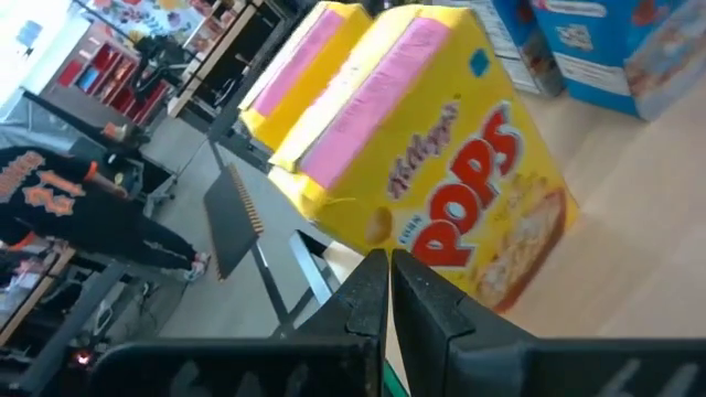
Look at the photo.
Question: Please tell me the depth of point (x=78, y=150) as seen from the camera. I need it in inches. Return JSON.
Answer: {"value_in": 150.8}

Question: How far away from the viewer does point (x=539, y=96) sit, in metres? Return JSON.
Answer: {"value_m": 0.215}

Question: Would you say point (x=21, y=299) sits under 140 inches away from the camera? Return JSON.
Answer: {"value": true}

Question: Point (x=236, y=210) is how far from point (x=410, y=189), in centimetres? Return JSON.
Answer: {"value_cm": 278.9}

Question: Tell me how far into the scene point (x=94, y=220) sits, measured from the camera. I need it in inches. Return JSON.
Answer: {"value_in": 88.7}

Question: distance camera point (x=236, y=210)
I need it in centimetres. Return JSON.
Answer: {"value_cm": 273.6}

